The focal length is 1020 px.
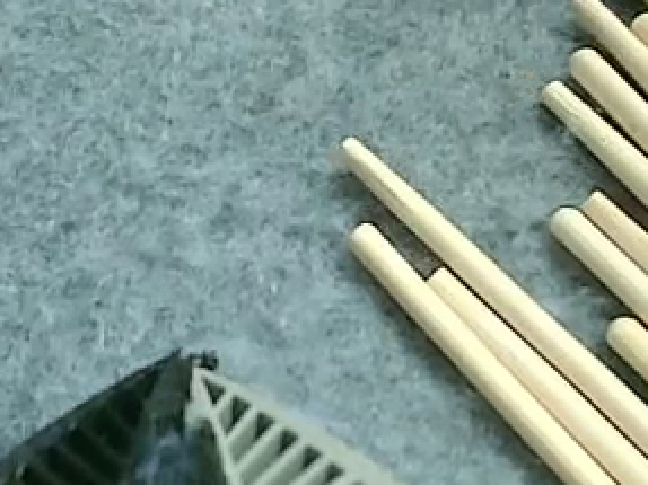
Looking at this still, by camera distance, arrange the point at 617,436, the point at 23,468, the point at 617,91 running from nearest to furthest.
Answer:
1. the point at 23,468
2. the point at 617,436
3. the point at 617,91

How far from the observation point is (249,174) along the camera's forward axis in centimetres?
17.6

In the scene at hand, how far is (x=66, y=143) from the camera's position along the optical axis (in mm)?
179

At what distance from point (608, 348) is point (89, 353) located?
83mm

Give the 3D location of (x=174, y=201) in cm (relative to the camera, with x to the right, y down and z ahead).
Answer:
(-2.6, -0.7, 17.4)

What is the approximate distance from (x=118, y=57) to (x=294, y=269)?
2.10 inches

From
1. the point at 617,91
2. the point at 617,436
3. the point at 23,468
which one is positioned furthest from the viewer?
the point at 617,91

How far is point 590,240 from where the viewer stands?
16.8 cm

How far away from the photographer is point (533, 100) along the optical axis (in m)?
0.181

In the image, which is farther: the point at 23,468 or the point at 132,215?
the point at 132,215

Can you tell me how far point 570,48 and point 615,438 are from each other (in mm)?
70

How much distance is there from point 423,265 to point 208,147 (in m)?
0.043

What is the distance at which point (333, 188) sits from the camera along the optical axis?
0.175 m

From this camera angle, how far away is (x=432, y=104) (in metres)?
0.181

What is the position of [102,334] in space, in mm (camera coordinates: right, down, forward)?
(-36, 15, 165)

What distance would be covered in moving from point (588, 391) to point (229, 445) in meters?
0.068

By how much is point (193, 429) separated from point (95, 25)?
0.315 ft

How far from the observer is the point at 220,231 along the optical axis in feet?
0.565

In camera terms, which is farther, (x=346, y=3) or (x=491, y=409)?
(x=346, y=3)

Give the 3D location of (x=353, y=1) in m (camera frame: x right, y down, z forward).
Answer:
(0.005, -0.045, 0.189)

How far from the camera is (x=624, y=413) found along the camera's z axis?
158 millimetres

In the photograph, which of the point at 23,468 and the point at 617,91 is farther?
the point at 617,91

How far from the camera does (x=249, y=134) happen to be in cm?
17.9
